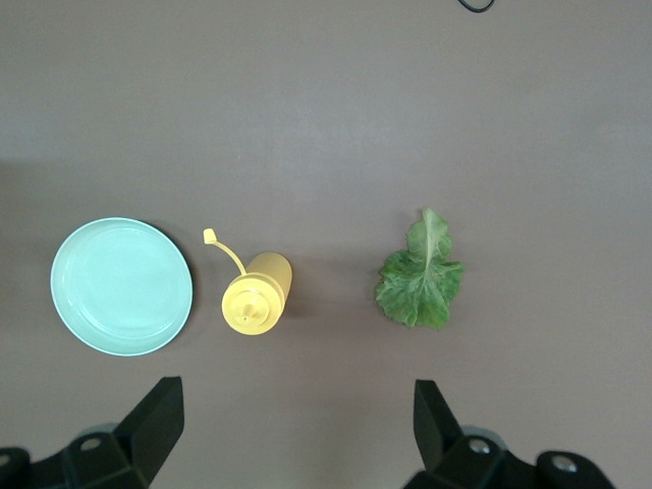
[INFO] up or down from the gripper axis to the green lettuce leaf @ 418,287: down
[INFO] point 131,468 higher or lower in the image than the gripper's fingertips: lower
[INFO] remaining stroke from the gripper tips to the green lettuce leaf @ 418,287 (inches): 15.1
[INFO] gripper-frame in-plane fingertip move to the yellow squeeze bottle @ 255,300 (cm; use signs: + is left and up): +6.0, -2.1
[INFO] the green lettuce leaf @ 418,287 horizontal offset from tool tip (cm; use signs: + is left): -14.0
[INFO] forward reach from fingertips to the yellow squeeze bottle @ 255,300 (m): 0.230
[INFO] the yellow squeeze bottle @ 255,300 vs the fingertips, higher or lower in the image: higher
